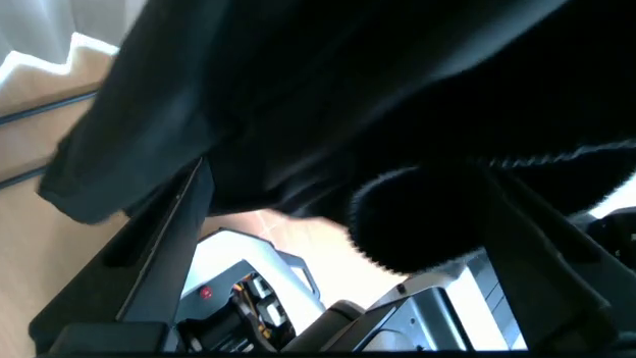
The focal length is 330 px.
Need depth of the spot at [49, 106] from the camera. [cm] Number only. 100
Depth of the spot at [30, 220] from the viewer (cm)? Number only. 93
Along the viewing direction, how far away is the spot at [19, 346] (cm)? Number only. 86
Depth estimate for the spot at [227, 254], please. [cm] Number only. 95
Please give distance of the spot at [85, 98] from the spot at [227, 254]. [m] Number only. 0.68
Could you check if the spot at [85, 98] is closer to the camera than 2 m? yes
